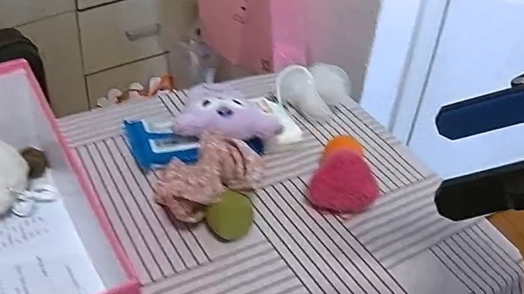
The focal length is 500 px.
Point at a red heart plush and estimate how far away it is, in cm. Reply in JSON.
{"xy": [341, 182], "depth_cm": 44.1}
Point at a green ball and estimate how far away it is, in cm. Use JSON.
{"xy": [229, 215], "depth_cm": 40.9}
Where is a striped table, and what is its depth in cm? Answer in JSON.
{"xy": [257, 290], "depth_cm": 39.1}
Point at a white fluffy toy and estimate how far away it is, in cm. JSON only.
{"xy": [315, 85], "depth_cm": 56.0}
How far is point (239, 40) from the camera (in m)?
1.027
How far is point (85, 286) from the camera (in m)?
0.369
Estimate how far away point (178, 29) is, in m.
1.318
